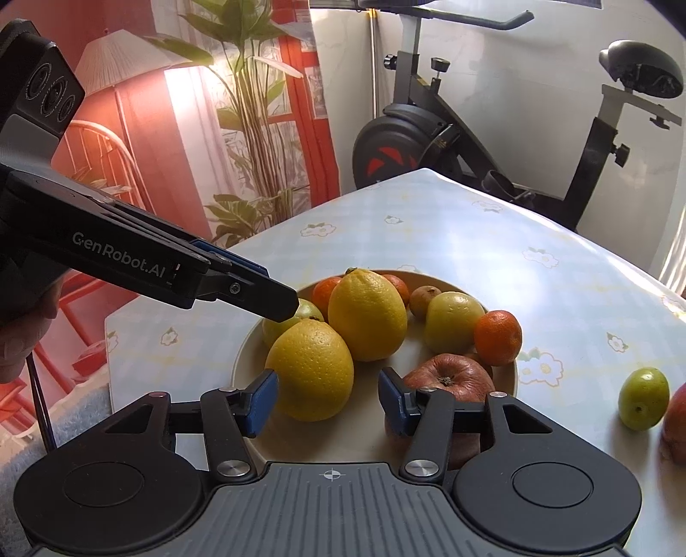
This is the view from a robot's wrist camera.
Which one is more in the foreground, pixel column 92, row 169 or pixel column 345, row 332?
pixel column 345, row 332
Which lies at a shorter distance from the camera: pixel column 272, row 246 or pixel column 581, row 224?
pixel column 272, row 246
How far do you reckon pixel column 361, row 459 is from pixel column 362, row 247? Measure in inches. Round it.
10
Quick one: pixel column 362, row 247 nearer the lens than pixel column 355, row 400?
No.
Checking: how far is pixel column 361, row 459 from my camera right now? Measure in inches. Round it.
7
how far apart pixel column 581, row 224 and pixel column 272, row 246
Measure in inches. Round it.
40
